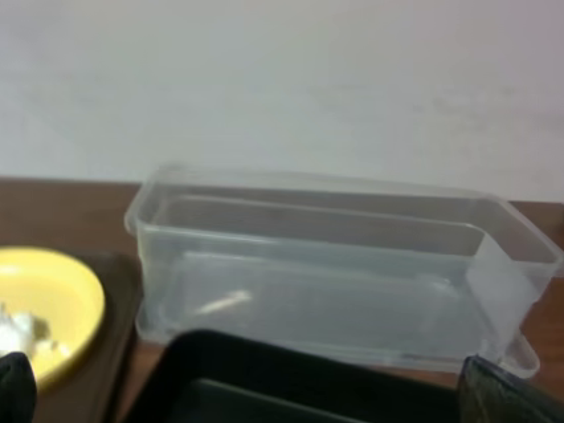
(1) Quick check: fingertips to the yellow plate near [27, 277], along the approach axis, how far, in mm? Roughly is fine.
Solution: ~266 mm
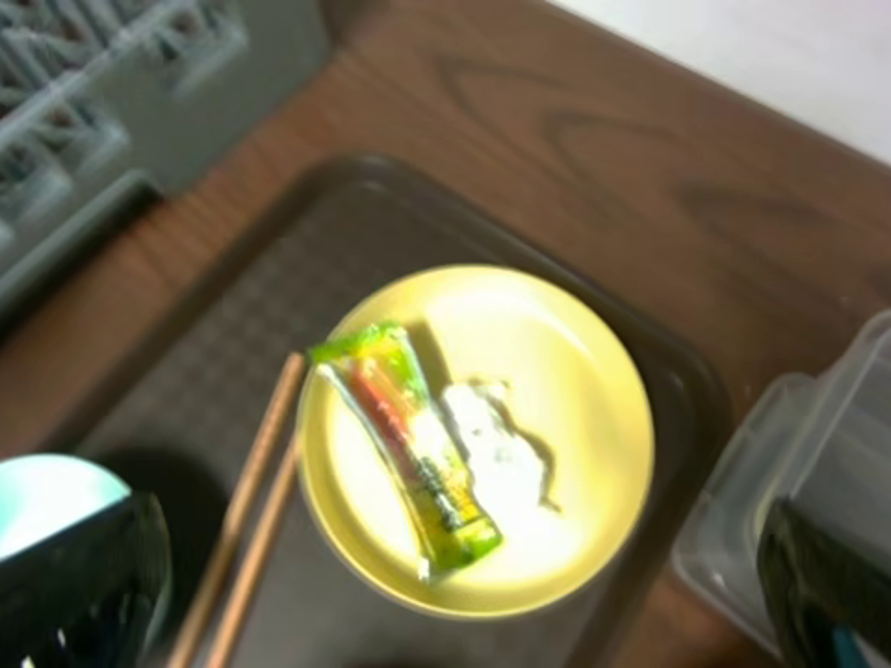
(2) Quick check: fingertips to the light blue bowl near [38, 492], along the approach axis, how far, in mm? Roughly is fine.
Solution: ~160 mm
